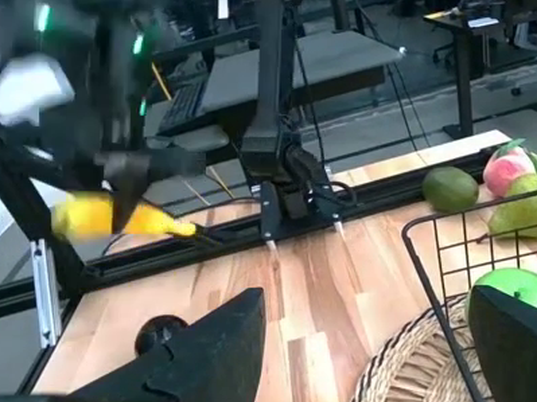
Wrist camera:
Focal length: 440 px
1. Please check if the green fruit at (x=451, y=190)'s width goes beyond 1.6 inches. Answer yes or no.
Yes
2. Along the viewing direction, how far away is the green fruit at (x=451, y=190) (inches)?
24.0 inches
